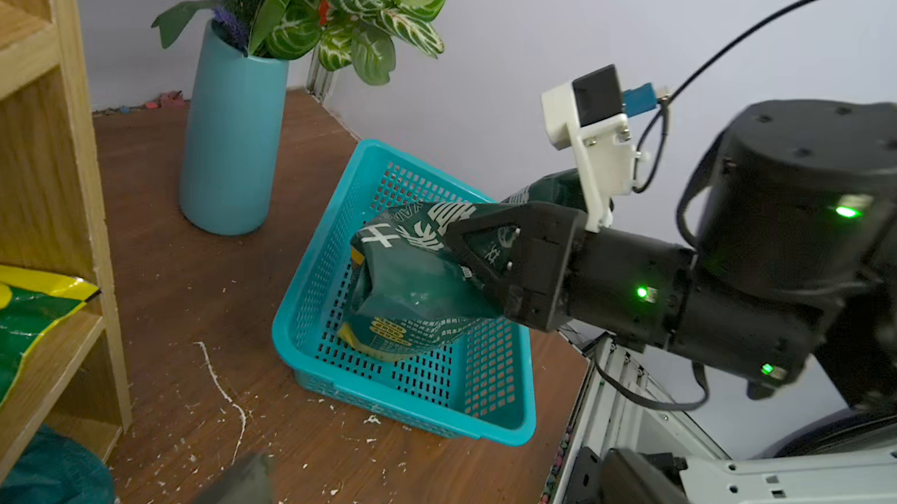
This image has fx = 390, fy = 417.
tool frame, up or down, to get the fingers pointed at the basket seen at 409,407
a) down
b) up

a) down

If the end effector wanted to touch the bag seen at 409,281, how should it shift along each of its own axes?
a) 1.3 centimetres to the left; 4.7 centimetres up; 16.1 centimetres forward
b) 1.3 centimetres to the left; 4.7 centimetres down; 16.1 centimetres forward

b) 1.3 centimetres to the left; 4.7 centimetres down; 16.1 centimetres forward

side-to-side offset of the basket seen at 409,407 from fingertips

1.7 centimetres to the left

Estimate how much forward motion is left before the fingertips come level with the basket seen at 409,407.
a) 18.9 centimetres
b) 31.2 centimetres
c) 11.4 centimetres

a) 18.9 centimetres

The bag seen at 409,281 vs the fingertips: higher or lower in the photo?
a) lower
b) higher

b) higher

